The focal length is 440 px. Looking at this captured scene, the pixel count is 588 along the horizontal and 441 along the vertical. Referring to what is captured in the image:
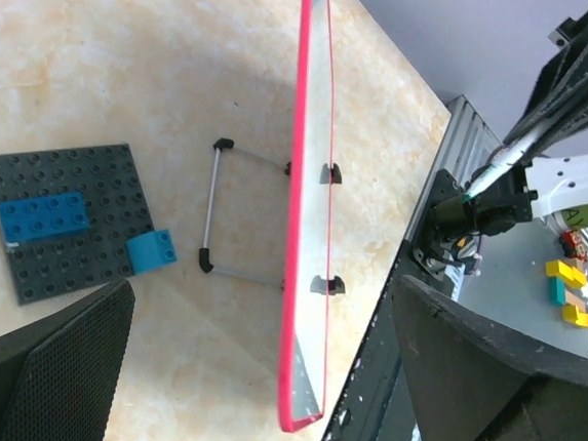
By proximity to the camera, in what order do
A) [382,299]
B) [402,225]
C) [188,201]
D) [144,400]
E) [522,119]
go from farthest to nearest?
1. [402,225]
2. [382,299]
3. [188,201]
4. [144,400]
5. [522,119]

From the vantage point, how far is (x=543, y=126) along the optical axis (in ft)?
0.99

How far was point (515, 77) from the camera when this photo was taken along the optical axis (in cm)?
83.4

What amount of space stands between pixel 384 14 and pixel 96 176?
0.66 meters

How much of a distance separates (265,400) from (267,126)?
321 mm

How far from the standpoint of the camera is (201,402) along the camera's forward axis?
1.333 feet

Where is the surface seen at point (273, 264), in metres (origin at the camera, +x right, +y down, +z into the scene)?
(-0.024, 0.050, 0.503)

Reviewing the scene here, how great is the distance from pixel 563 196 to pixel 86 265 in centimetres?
54.8

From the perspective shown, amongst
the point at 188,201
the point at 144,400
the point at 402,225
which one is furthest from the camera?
the point at 402,225

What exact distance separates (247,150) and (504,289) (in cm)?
52.3

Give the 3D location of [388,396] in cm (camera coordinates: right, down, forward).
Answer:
(11.5, 21.6, 54.7)

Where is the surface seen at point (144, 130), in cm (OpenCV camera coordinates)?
(-15.6, -9.3, 45.1)

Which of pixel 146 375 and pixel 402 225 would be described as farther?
pixel 402 225

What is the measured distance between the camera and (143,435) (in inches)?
14.44

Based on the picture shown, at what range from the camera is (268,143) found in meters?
0.55

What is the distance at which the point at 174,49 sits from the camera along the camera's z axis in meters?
0.51

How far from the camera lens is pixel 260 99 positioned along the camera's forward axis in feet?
1.85

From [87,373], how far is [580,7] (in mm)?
870

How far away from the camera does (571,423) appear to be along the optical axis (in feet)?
0.21

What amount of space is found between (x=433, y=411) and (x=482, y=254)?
711 millimetres

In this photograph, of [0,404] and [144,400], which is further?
[144,400]

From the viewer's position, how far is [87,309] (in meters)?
0.11

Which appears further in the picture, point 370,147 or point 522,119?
point 370,147
